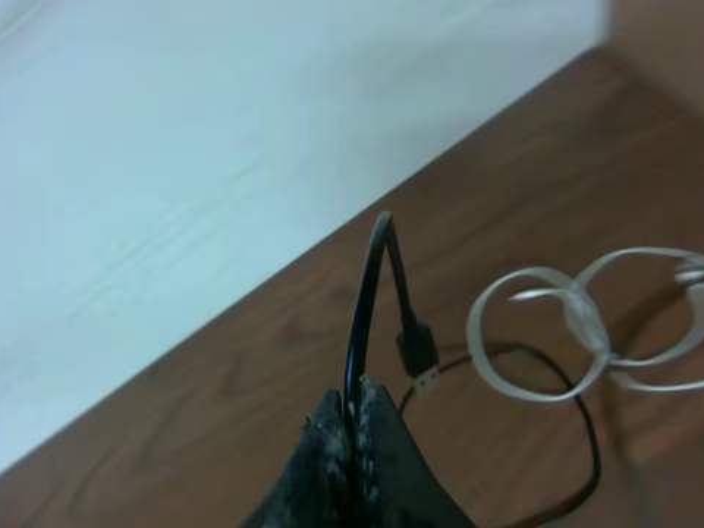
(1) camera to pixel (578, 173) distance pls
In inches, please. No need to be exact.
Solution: 19 in
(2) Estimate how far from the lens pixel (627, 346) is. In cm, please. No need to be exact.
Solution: 40 cm
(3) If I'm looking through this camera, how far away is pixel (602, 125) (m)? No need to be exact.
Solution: 0.49 m
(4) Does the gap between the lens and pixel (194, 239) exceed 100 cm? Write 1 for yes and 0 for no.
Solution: 0
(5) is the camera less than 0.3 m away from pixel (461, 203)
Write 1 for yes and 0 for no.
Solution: 0
